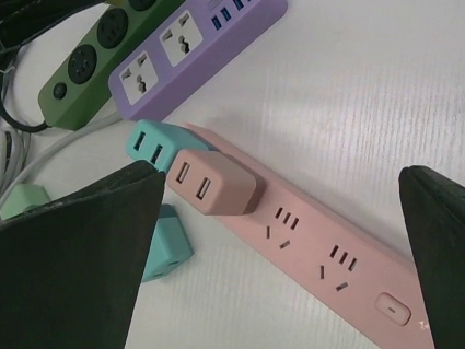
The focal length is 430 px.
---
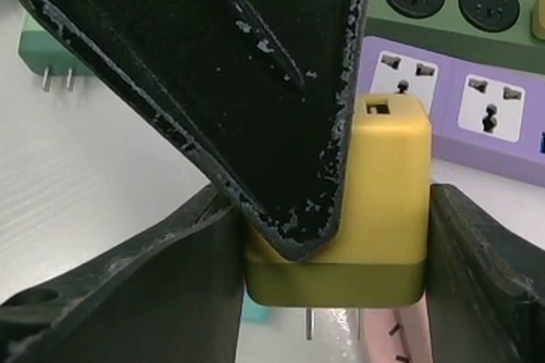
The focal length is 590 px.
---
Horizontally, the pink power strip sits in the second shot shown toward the right.
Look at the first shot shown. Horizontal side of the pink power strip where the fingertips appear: left
